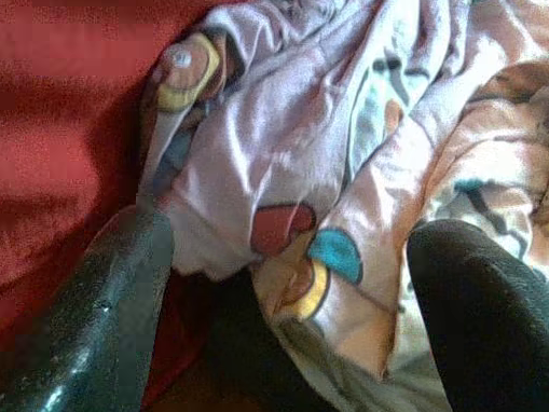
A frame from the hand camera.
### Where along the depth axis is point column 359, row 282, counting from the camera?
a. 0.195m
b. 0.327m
b.

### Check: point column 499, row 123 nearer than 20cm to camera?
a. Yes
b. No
b.

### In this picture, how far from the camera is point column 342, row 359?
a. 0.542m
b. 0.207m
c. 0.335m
c.

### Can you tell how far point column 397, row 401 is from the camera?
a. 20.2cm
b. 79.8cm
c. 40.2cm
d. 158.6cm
c.

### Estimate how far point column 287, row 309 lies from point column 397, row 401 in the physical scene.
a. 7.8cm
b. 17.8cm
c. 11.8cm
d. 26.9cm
b.

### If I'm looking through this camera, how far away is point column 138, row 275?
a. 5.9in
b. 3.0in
b.

